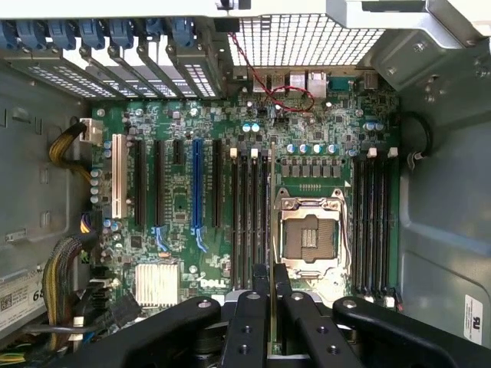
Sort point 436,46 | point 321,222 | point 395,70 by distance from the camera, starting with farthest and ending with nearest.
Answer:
point 321,222 → point 395,70 → point 436,46

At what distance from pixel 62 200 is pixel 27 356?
139mm

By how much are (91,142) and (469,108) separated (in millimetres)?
322

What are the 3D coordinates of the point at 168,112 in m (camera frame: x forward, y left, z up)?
(0.315, 0.079, 0.078)

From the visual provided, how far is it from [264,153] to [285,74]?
79mm

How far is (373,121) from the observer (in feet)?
1.008

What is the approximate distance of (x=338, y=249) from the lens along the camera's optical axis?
12.10 inches

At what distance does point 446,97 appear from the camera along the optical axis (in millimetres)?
227

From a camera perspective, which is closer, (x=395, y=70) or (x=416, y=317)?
(x=395, y=70)

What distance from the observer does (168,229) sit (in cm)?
31.9

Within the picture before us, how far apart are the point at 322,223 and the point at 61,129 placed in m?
0.269

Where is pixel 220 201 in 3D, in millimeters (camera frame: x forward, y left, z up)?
(311, 25, -14)

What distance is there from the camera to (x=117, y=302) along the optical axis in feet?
0.894

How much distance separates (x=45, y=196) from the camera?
0.262m

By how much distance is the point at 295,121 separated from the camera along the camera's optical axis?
12.22 inches

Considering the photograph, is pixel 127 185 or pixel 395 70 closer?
pixel 395 70

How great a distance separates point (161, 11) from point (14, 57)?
0.124 metres

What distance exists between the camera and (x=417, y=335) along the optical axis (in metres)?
0.083

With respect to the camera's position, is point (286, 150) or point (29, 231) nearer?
point (29, 231)

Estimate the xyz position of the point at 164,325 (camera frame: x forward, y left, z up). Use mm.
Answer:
(88, 24, -41)

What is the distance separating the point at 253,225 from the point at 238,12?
20.0 cm

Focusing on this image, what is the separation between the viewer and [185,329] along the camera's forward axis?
9.2 centimetres

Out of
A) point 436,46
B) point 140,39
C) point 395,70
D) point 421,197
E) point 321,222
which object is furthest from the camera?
point 321,222
